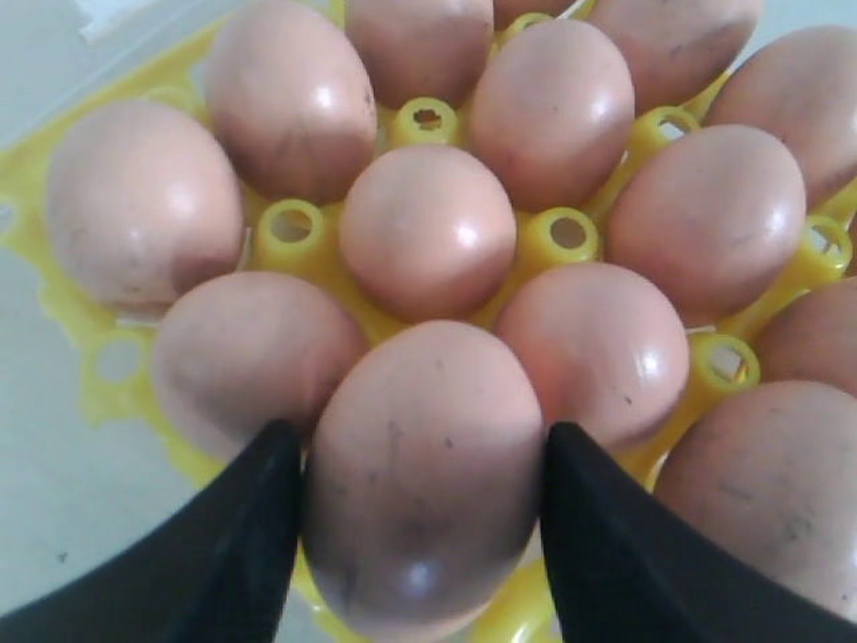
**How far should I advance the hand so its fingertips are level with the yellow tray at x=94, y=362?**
33 mm

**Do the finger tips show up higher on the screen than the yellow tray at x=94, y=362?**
nope

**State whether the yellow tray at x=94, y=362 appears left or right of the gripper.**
left

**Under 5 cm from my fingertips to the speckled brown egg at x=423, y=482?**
yep

